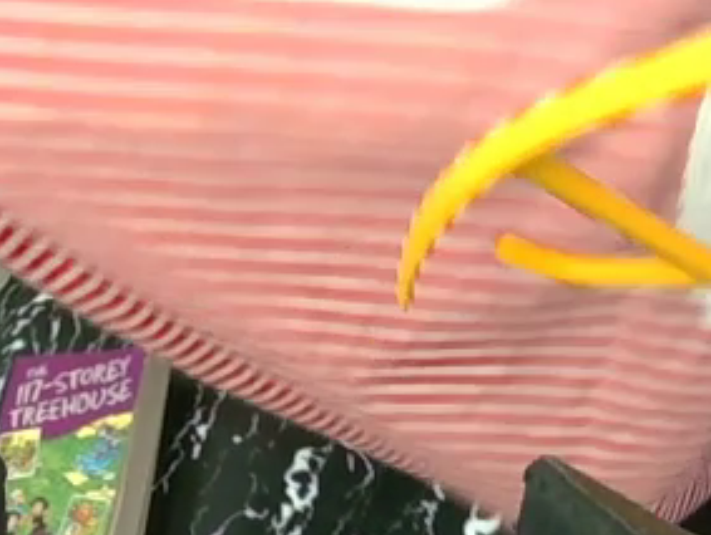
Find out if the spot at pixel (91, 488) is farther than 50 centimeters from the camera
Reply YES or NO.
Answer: YES
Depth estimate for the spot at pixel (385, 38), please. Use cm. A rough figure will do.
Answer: 26
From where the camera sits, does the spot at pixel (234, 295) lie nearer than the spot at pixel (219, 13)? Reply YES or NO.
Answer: NO
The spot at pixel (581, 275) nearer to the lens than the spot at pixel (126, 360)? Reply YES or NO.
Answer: YES
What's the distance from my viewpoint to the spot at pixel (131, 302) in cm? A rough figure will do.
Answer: 32
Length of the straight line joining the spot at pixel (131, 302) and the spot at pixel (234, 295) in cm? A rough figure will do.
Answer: 4
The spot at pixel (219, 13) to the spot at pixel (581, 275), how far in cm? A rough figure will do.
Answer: 12
